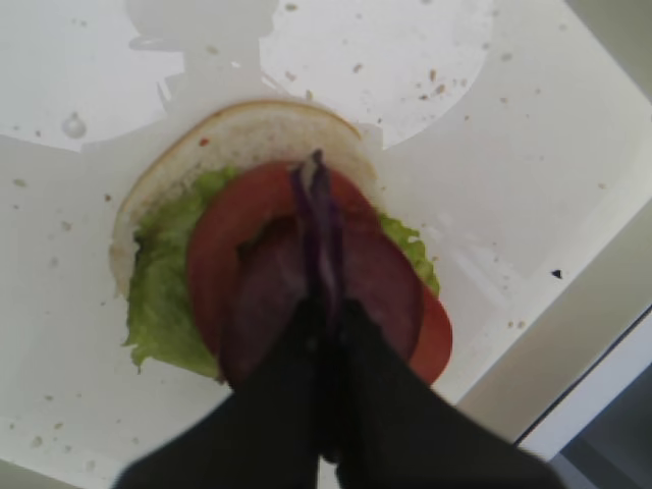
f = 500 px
The scene depth at the dark meat patty near column 382, row 280 is 0.128 m.
Point column 198, row 213 has a depth from the camera of 0.137 m.
Point column 597, row 66 sits 0.161 m from the camera.
As the crow flies, point column 597, row 66 to the dark meat patty near column 382, row 280 is 0.103 m.
